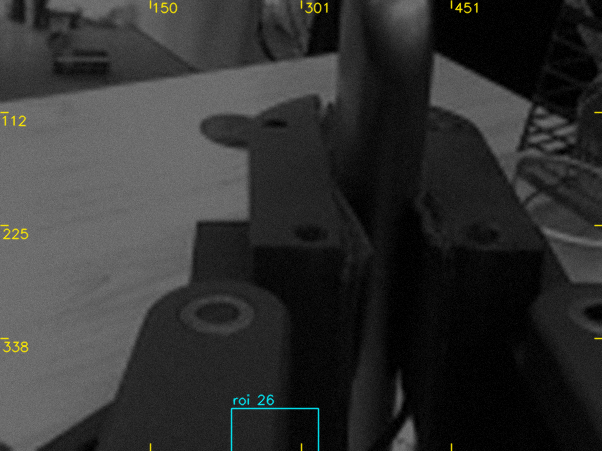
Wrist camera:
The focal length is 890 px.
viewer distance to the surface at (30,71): 210.5 centimetres
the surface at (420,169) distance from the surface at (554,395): 2.8 centimetres
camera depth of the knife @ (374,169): 8.9 centimetres
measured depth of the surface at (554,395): 7.2 centimetres
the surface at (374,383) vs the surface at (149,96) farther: The surface at (149,96)
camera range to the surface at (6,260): 40.9 centimetres
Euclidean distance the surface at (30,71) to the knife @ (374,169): 215.3 centimetres
